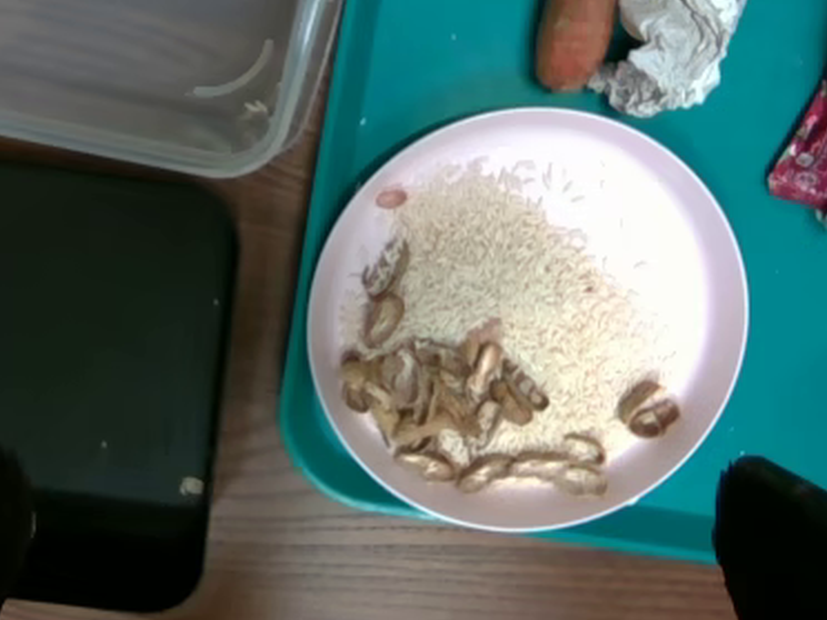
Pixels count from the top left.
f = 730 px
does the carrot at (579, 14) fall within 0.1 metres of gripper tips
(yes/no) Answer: no
